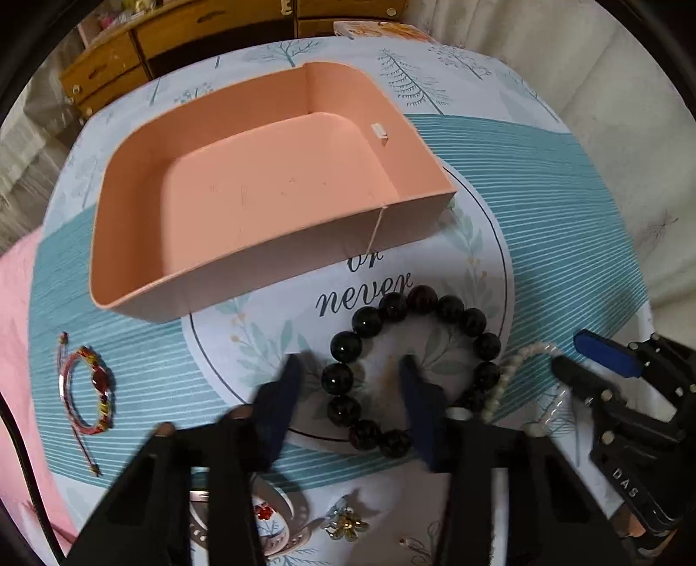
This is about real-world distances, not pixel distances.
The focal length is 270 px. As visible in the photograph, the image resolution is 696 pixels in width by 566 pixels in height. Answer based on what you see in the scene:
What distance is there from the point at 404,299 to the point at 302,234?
63 millimetres

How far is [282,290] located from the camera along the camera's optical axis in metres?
0.135

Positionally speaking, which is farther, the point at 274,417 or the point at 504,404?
the point at 504,404

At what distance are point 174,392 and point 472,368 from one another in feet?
0.537

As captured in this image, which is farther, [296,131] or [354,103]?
[296,131]

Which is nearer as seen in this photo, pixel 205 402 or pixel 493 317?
pixel 205 402

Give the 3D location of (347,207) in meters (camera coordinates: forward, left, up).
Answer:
(0.145, 0.000, 0.050)

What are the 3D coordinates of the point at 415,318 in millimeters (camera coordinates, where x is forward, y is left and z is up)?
(135, -36, -11)

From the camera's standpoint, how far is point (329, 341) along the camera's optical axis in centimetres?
13.0

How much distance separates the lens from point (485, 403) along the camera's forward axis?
0.123 meters

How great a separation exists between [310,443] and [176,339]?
0.294 feet

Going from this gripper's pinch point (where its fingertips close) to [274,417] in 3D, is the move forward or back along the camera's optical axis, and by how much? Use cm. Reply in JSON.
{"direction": "back", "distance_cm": 5.1}

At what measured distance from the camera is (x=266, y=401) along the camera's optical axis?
0.084m

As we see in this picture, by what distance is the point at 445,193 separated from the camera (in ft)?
0.320

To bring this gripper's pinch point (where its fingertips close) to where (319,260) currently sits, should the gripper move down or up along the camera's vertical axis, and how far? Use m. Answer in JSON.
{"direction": "up", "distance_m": 0.051}

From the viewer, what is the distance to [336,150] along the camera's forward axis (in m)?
0.156

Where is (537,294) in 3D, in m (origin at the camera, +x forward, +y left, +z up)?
(0.144, -0.126, 0.001)

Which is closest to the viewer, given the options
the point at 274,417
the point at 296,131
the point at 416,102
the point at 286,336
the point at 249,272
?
the point at 274,417

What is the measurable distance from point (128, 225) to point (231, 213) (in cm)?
7.5

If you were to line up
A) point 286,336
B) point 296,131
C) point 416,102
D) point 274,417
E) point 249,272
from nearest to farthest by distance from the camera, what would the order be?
point 274,417
point 249,272
point 286,336
point 296,131
point 416,102

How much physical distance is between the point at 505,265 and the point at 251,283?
14.8 cm

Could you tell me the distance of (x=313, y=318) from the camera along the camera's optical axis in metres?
0.132

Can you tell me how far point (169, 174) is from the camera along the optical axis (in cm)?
14.7

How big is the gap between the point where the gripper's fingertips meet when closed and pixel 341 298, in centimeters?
3.4

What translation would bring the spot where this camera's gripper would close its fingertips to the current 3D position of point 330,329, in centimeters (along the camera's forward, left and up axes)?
(0.1, 0.8, 1.8)

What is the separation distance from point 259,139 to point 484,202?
163 millimetres

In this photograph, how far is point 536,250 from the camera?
0.153 meters
